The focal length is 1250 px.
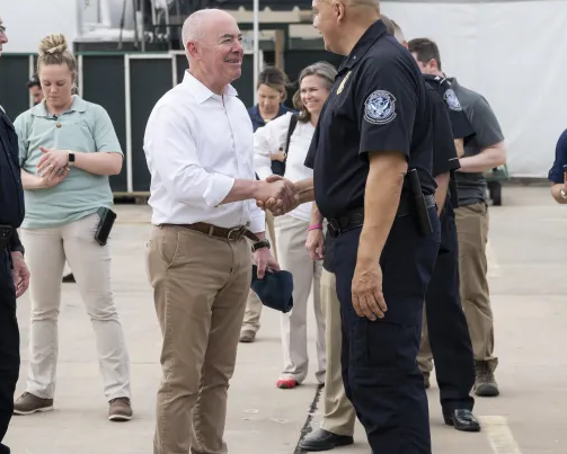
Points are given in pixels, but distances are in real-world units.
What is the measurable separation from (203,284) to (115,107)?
1371 centimetres

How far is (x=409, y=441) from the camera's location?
4.40 meters

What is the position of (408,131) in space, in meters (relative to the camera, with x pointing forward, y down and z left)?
(4.29, -0.33, -0.43)

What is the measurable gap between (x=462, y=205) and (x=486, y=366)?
0.95 m

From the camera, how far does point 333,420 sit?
237 inches

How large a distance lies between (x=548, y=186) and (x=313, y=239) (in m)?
15.6

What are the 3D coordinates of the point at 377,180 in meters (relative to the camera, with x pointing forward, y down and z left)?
(4.28, -0.16, -0.32)

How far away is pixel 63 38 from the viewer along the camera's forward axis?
21.6ft

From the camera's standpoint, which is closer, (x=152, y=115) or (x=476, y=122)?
(x=152, y=115)

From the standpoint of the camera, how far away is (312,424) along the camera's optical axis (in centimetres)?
646

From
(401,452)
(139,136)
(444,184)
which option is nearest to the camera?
(401,452)

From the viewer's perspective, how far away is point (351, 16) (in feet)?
14.9

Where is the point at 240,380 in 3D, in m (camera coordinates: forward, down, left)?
(7.60, 0.93, 0.26)

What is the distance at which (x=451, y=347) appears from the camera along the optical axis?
21.0 ft

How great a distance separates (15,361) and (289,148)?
8.22ft

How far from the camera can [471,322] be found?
7109 mm

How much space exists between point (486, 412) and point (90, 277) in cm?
224

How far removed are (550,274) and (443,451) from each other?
6.38 metres

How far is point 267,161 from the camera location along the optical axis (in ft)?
26.3

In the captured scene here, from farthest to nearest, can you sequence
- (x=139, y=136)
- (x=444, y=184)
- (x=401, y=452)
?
(x=139, y=136) > (x=444, y=184) > (x=401, y=452)

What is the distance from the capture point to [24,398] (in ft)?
22.0

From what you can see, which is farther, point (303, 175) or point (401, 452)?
point (303, 175)

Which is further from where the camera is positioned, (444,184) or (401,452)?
(444,184)
